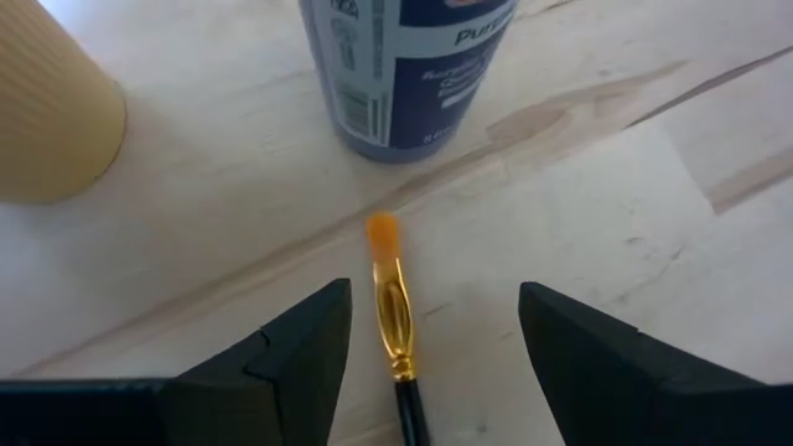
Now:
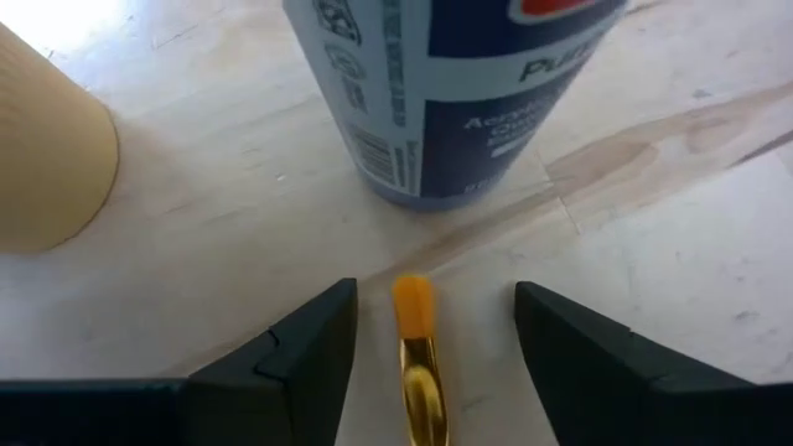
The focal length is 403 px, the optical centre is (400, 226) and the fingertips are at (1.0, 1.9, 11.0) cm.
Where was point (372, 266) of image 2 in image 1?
[348, 209]
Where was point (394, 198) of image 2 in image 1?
[367, 152]
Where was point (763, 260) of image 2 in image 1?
[647, 199]
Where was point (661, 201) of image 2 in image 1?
[575, 154]
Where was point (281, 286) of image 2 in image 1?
[272, 228]
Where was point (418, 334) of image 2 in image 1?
[388, 259]
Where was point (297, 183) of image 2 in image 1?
[284, 144]
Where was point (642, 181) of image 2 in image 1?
[561, 139]
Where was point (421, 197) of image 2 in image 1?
[389, 147]
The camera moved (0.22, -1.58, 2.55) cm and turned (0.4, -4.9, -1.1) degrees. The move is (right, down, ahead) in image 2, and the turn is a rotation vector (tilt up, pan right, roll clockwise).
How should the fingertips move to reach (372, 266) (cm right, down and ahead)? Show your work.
Match in image 1: (348, 209)
Lens distortion: small
With the camera's turn undone = (348, 209) rotated by (-0.4, 4.9, 1.1) degrees = (383, 211)
Parallax in y = 211 - 266 = -55 px
Pixels from centre = 211 - 226 = -15 px
Depth = (focal length * move down - pixels from centre * move ahead) / parallax = (403 * (-1.58) - (-15) * 2.55) / (-55) = (-636.74 - (-38.25)) / (-55) = -598.49 / (-55) = 10.9 cm
Right of the camera = (x - centre x) * depth / focal length = (372 - 400) * 10.9 / 403 = -0.8 cm
Down from the camera = (y - centre y) * depth / focal length = (266 - 226) * 10.9 / 403 = 1.1 cm
Offset = (right, down, depth) - fingertips = (-0.8, 1.1, 10.9) - (1.0, 1.9, 11.0) = (-1.8, -0.8, -0.1) cm
Between the fingers? yes
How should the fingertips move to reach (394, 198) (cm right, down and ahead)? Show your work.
Match in image 1: (367, 152)
Lens distortion: small
With the camera's turn undone = (367, 152) rotated by (-0.4, 4.9, 1.1) degrees = (403, 155)
Parallax in y = 155 - 198 = -43 px
Pixels from centre = 155 - 226 = -71 px
Depth = (focal length * move down - pixels from centre * move ahead) / parallax = (403 * (-1.58) - (-71) * 2.55) / (-43) = (-636.74 - (-181.05)) / (-43) = -455.69 / (-43) = 10.6 cm
Right of the camera = (x - centre x) * depth / focal length = (394 - 400) * 10.6 / 403 = -0.2 cm
Down from the camera = (y - centre y) * depth / focal length = (198 - 226) * 10.6 / 403 = -0.7 cm
Offset = (right, down, depth) - fingertips = (-0.2, -0.7, 10.6) - (1.0, 1.9, 11.0) = (-1.2, -2.6, -0.4) cm
Between the fingers? no
